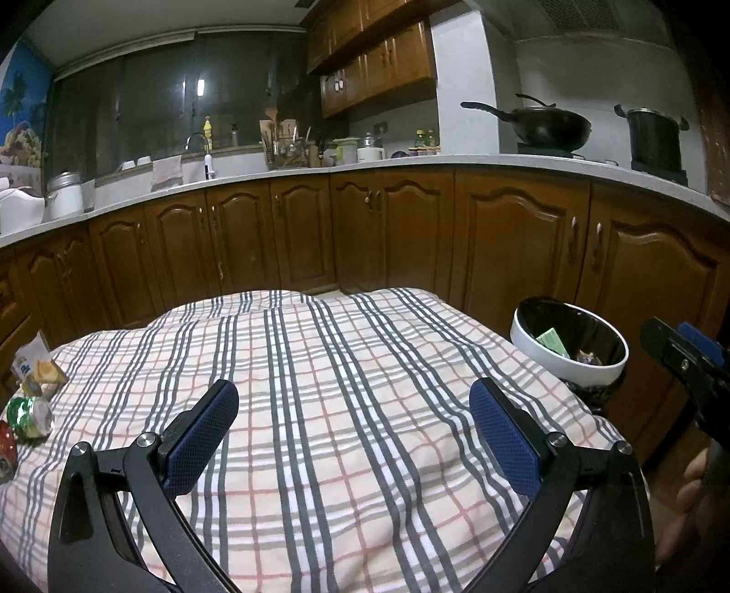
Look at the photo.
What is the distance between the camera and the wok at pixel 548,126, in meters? approximately 0.613 m
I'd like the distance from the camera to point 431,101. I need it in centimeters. approximately 132.3 cm
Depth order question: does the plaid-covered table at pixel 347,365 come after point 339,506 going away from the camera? yes
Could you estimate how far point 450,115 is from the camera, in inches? approximately 40.4 in
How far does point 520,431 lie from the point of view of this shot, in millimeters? approximately 67 mm
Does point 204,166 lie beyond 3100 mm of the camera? no
